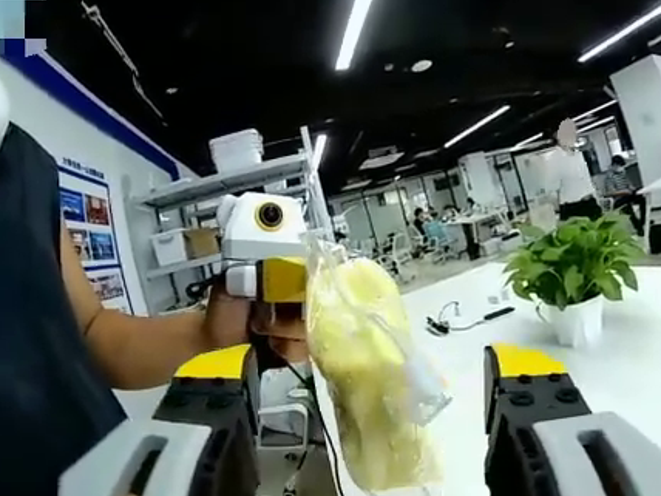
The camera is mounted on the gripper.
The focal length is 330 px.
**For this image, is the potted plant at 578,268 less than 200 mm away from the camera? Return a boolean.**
false

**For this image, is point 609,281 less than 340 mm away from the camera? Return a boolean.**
false

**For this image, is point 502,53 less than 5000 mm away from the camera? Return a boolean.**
true

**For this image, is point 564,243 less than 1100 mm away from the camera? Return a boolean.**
true

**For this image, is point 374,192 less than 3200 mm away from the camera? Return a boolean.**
false

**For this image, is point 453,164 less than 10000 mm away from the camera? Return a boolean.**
true

